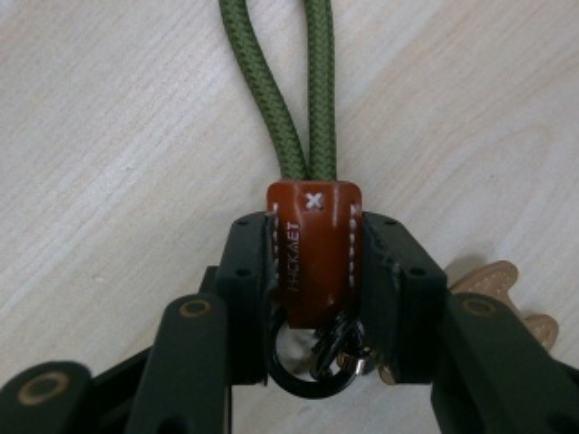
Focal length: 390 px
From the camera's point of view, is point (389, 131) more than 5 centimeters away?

yes

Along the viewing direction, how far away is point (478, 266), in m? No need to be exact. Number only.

0.12

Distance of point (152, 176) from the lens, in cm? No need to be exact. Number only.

10

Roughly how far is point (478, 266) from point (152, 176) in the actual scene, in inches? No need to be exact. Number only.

4

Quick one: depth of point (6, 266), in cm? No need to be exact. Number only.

10

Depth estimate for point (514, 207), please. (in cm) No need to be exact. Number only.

12

